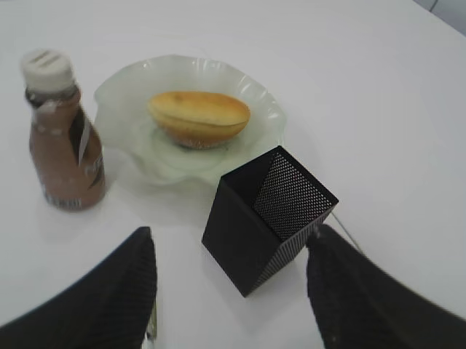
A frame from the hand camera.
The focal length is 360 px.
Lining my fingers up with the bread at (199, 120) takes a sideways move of 3 cm to the left.
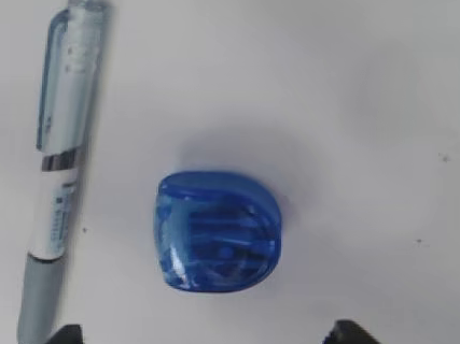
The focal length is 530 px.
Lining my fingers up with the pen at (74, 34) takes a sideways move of 3 cm to the left.
